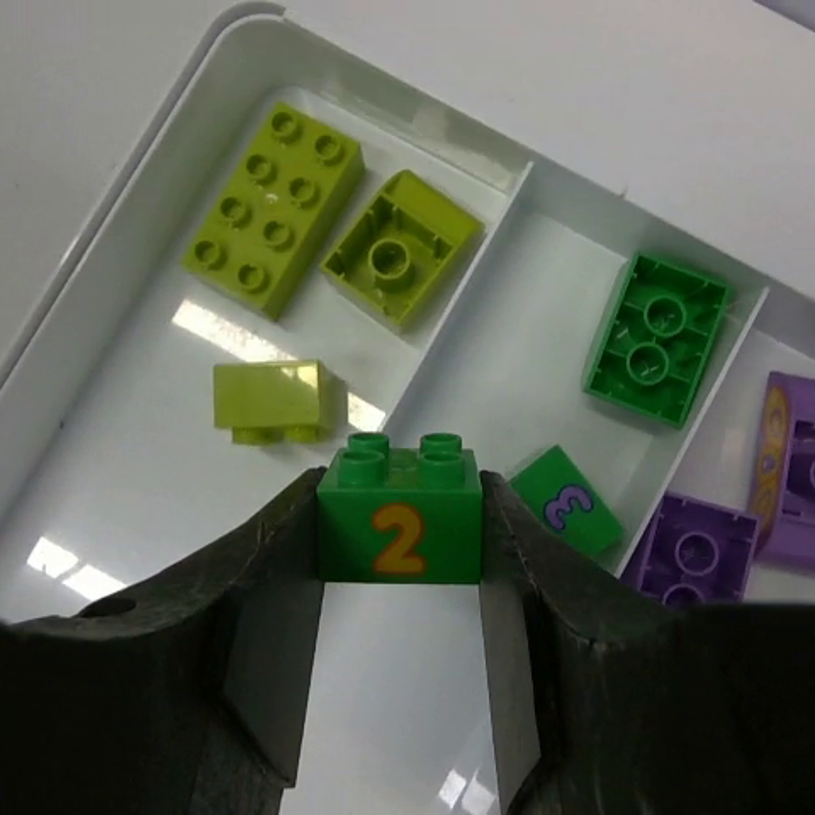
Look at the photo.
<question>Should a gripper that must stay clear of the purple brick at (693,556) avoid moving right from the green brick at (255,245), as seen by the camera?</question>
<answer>Yes</answer>
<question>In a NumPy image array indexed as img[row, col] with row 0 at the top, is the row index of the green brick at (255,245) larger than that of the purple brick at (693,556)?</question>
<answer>No</answer>
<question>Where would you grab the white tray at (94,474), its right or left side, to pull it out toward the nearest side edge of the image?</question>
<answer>Left</answer>
